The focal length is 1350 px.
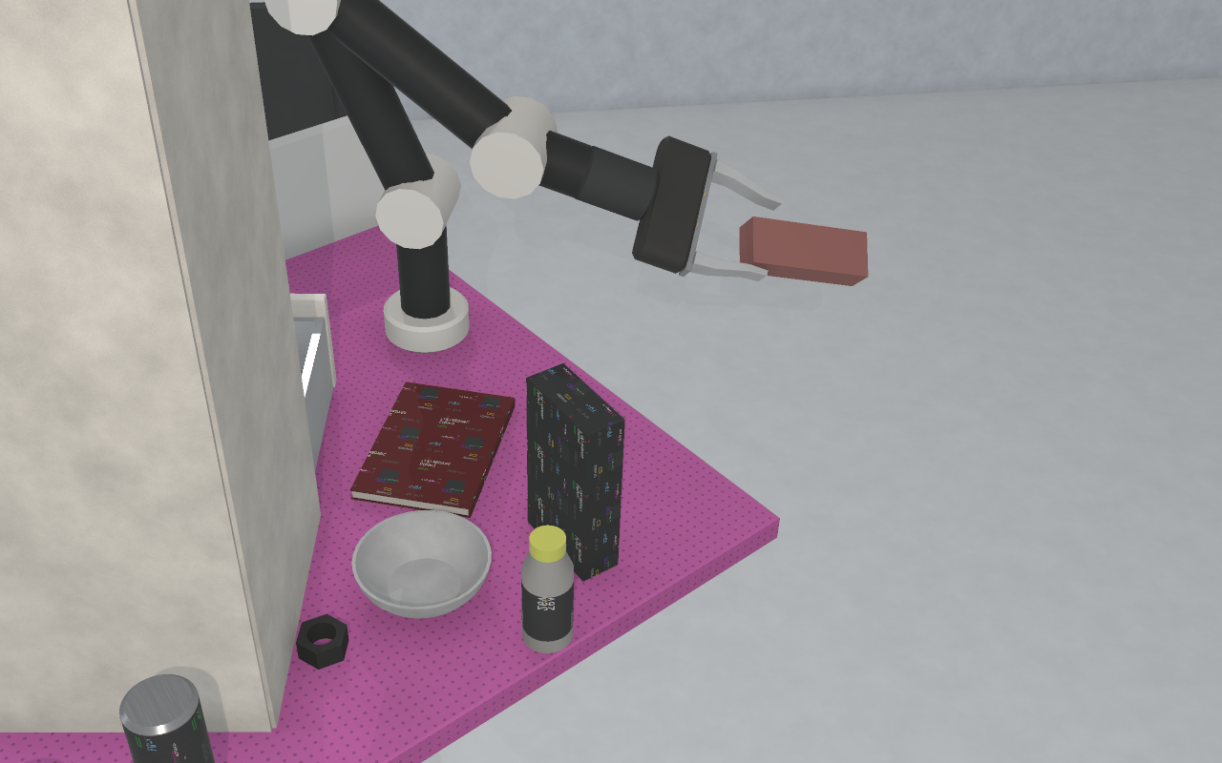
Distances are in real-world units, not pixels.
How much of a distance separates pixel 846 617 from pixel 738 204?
4.848 feet

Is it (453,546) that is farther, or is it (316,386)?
(316,386)

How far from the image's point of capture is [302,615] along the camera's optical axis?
3.858 feet

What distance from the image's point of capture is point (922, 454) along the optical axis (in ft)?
9.270

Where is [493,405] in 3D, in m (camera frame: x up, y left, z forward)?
(-0.025, 0.122, 1.395)

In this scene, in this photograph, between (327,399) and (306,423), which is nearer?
(306,423)

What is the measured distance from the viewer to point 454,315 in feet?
4.859

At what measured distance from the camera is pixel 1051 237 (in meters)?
3.536

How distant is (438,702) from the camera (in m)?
1.106

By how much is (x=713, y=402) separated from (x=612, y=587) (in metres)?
1.750

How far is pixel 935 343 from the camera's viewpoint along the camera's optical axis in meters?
3.141

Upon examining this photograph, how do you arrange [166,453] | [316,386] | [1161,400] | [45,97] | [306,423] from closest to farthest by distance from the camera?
[45,97] < [166,453] < [306,423] < [316,386] < [1161,400]

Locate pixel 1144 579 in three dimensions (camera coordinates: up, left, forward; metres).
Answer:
(-0.376, -1.013, 2.557)

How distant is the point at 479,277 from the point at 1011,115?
5.949 feet

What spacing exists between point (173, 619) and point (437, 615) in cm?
23.9

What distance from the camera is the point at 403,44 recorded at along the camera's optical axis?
1.270 metres

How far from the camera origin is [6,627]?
39.17 inches

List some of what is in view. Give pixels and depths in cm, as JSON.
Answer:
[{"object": "bottle", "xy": [547, 591], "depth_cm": 110.4}, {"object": "box", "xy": [575, 467], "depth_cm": 115.0}]
